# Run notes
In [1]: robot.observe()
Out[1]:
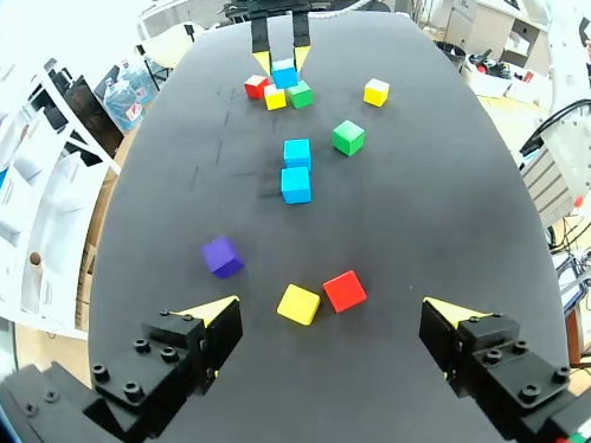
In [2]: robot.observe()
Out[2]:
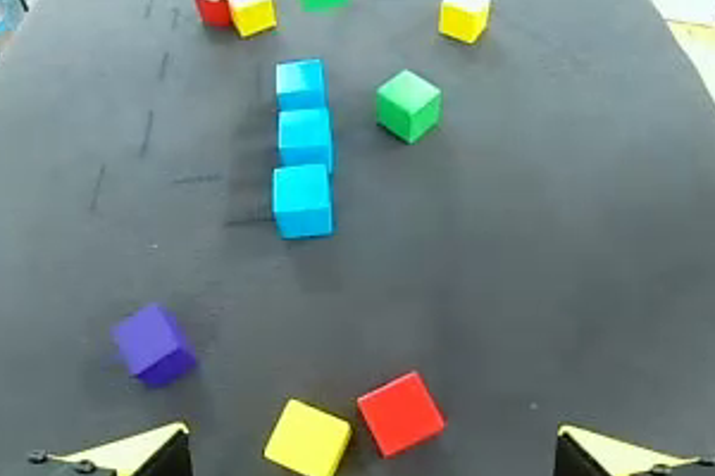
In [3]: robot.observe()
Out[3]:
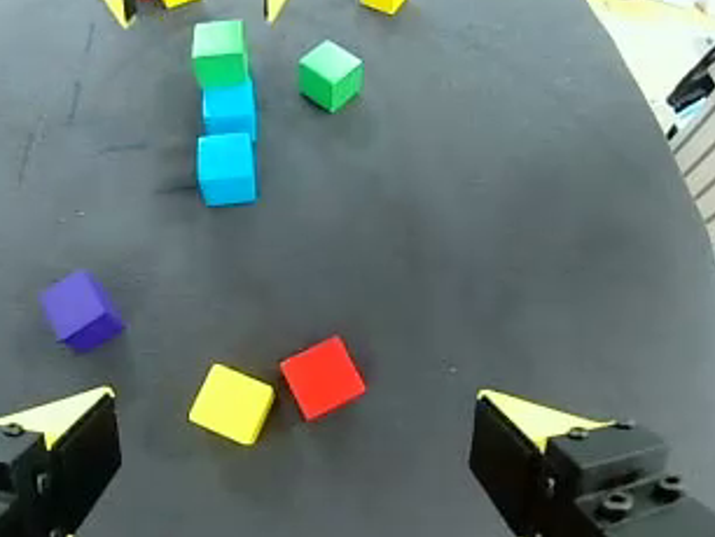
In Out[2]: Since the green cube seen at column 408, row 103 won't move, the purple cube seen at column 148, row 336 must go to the right in the image to meet it.
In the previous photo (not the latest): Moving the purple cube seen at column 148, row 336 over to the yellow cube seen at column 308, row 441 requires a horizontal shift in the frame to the right.
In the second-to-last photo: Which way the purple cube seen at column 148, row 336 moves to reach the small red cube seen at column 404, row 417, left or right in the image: right.
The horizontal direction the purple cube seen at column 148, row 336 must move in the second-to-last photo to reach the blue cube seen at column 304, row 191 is right.
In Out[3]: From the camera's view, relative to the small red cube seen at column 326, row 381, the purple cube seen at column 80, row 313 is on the left.
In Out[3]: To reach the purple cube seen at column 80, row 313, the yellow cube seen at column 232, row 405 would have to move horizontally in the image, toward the left.
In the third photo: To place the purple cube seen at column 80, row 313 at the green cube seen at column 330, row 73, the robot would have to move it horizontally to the right in the image.
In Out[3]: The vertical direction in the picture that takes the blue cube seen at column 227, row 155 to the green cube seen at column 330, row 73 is up.
